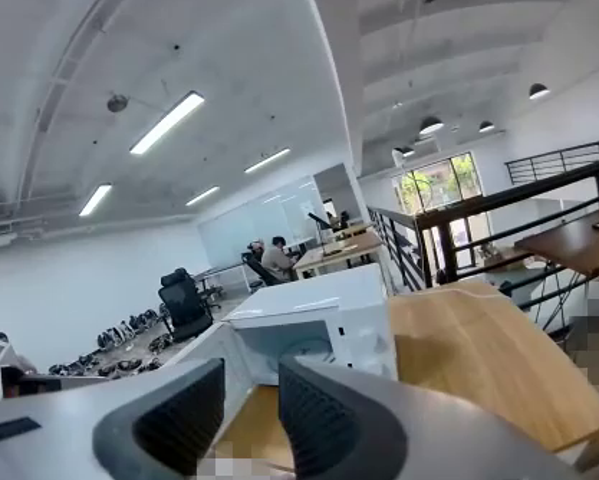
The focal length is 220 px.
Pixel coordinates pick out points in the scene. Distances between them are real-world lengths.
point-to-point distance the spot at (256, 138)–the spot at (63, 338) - 5.93 metres
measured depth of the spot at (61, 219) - 2.72 metres
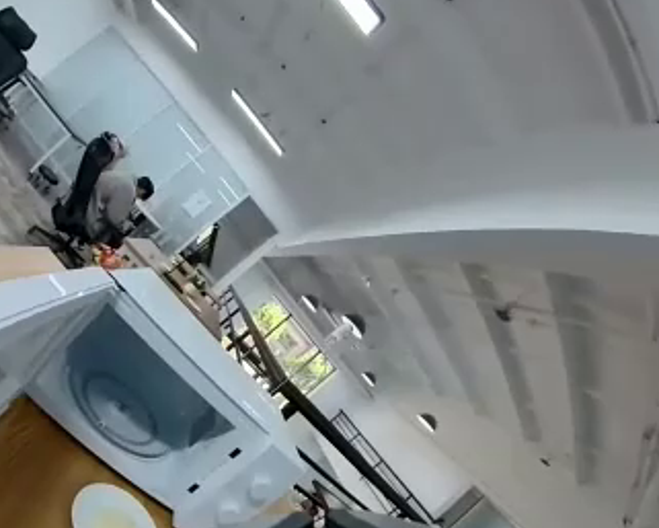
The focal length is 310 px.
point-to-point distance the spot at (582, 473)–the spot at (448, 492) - 2.75 metres
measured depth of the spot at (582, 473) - 3.23 metres
